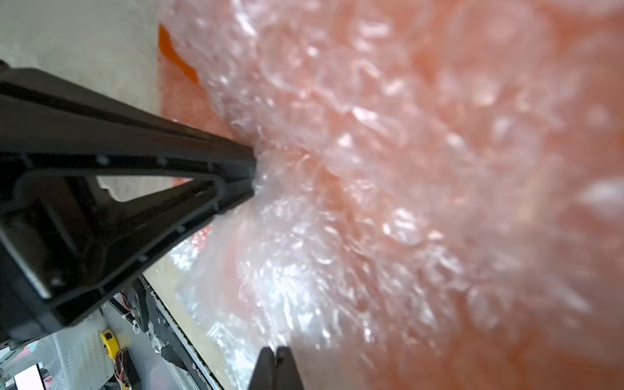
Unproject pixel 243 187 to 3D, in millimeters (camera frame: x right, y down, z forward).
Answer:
(-26, -3, 105)

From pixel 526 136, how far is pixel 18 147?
0.10 meters

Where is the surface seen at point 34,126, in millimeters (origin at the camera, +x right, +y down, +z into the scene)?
(-69, -16, 62)

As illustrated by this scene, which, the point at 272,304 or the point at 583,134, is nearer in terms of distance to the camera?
the point at 583,134

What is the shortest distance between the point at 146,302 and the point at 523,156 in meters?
0.38

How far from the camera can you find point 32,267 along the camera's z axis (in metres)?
0.07

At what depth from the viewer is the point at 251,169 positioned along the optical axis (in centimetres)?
10.3

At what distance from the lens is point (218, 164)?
0.319ft

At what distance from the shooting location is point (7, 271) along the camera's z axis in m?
0.07

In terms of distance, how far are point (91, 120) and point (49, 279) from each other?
0.05 m

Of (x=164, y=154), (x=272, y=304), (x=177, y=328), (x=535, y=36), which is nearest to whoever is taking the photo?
(x=535, y=36)

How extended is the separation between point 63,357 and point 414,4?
2.813ft

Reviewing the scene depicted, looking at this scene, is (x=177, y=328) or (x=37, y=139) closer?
(x=37, y=139)

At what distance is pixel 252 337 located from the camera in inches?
4.63

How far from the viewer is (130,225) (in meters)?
0.09

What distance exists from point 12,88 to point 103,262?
5.4 cm

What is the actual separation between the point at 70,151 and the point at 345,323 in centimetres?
9.0

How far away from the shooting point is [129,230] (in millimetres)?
93

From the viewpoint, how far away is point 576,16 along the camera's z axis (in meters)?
0.05

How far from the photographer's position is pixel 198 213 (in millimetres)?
101

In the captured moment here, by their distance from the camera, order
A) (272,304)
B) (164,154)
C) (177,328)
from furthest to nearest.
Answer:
(177,328)
(272,304)
(164,154)

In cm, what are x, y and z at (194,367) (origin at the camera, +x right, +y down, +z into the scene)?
(-11.3, 15.4, 25.6)

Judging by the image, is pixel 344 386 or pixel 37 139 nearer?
pixel 37 139
